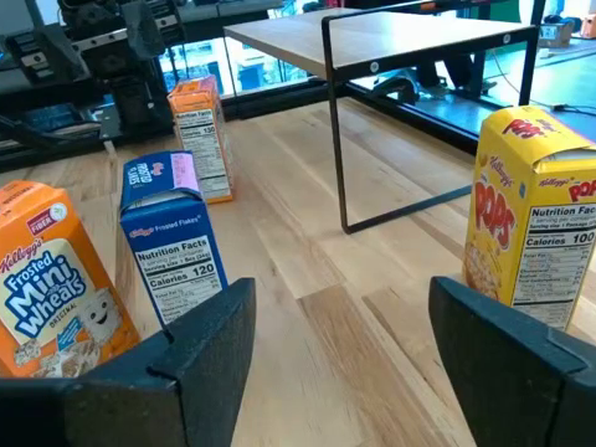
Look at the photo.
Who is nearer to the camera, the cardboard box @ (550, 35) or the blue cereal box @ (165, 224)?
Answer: the blue cereal box
